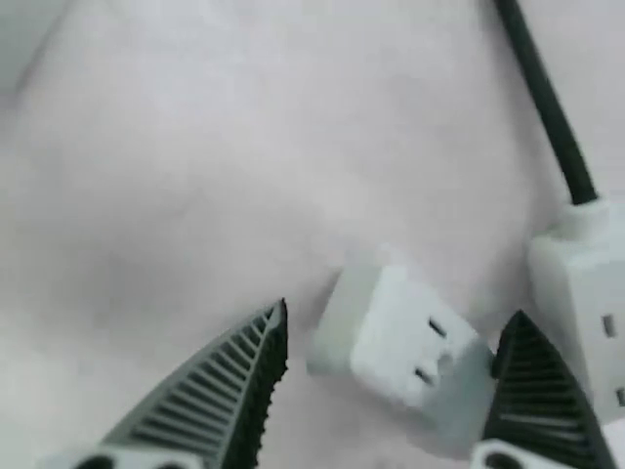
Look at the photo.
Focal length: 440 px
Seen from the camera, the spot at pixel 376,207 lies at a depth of 11.9 cm.
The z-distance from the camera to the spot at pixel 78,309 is 13.4 cm.
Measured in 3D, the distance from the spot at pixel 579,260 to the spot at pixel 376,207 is 5.0 cm.
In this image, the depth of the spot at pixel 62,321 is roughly 13.6 cm.
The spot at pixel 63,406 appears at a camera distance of 14.9 cm.
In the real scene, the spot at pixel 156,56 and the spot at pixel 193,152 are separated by 2.4 cm, point to point.
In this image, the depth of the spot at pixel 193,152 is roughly 11.4 cm.
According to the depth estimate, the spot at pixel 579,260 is 10.5 cm from the camera.
